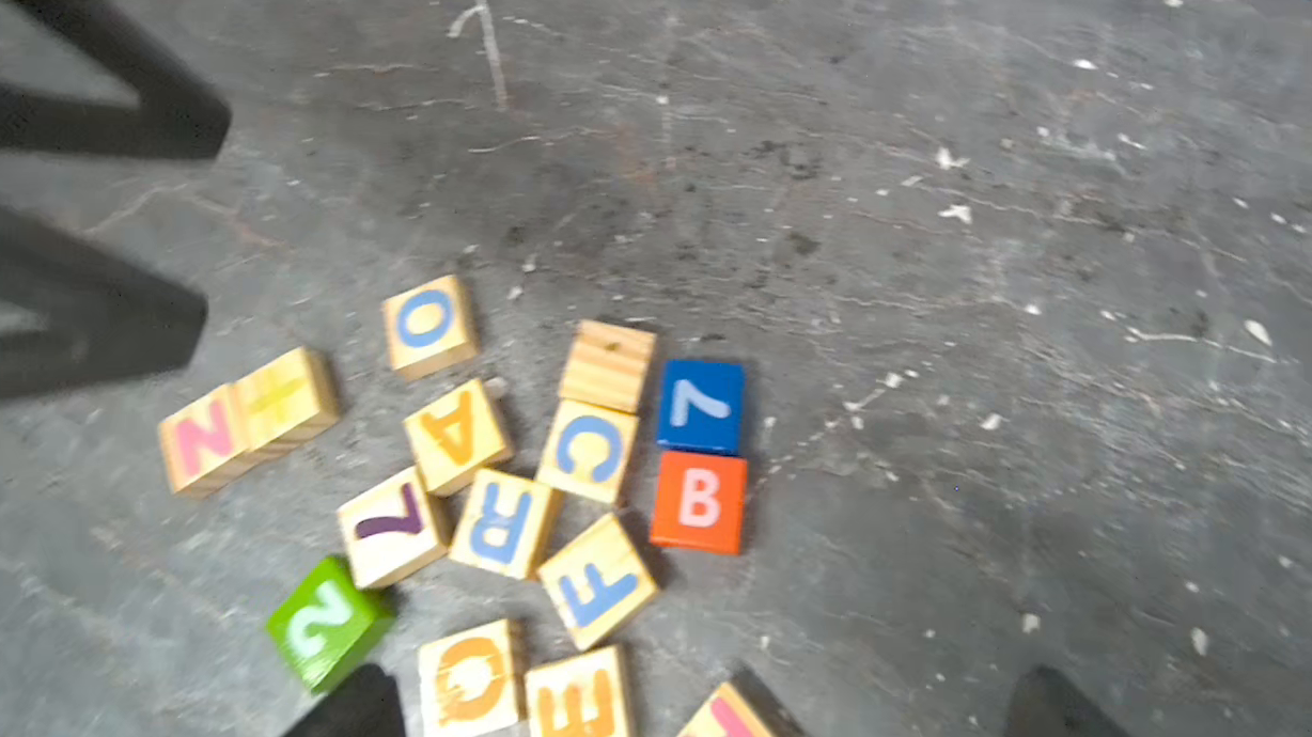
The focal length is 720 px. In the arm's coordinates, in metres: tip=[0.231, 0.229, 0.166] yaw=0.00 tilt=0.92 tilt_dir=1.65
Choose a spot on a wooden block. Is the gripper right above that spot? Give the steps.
Wooden block: pixel (580, 728)
Going straight down, the gripper lands at: (769, 677)
Error right in the picture ≈ -0.058 m
Error up in the picture ≈ -0.014 m
Picture right, in the arm's axes = (cos(yaw), sin(yaw)) = (cos(0.00), sin(0.00)) = (1.000, 0.000)
Picture up, in the arm's axes = (-sin(yaw), cos(yaw)) = (0.000, 1.000)
Move = error right · picture right + error up · picture up = -0.058 · (1.000, 0.000) + (-0.014) · (0.000, 1.000) = (-0.058, -0.014) m
Goal = tip + move = (0.231, 0.229) + (-0.058, -0.014) = (0.173, 0.215) m
Distance to move = √((-0.058)² + (-0.014)²) = 0.060 m
Lined up (within 0.02 m)? 0.060 ≥ 0.02, so no
